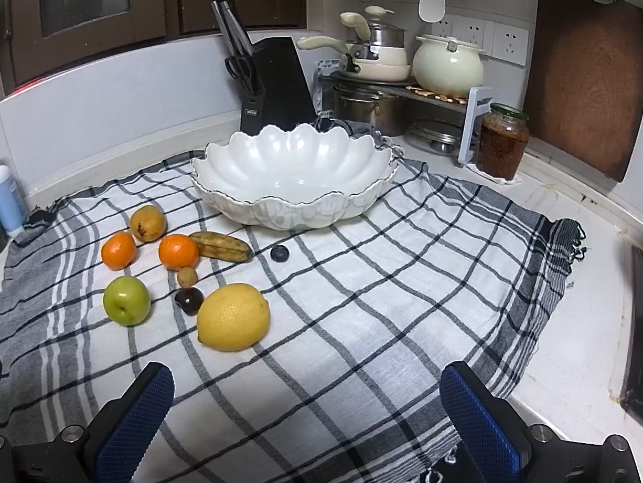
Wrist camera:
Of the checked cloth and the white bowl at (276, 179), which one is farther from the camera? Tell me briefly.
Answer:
It's the white bowl.
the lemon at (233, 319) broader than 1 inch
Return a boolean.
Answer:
true
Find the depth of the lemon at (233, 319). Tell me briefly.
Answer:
It's about 9.7 inches away.
